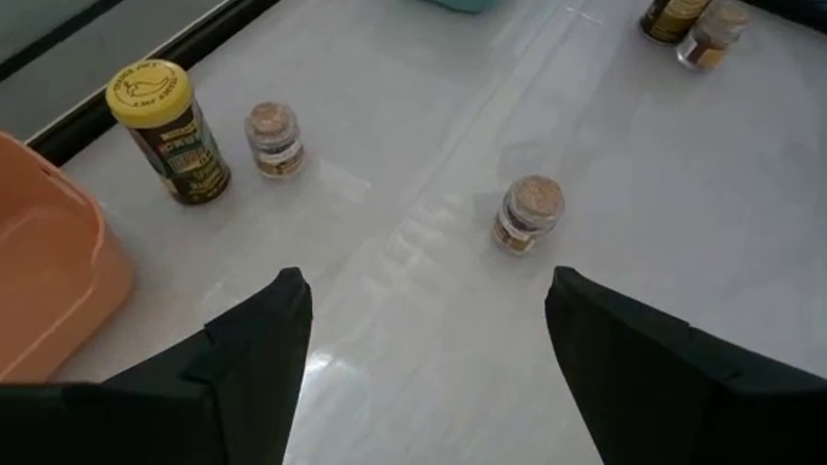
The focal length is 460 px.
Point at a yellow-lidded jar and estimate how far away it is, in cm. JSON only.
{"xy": [150, 100], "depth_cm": 27.9}
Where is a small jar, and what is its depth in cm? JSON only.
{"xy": [531, 210], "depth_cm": 31.2}
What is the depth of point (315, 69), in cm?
44.5
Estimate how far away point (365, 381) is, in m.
0.309
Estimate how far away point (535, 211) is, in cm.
31.1
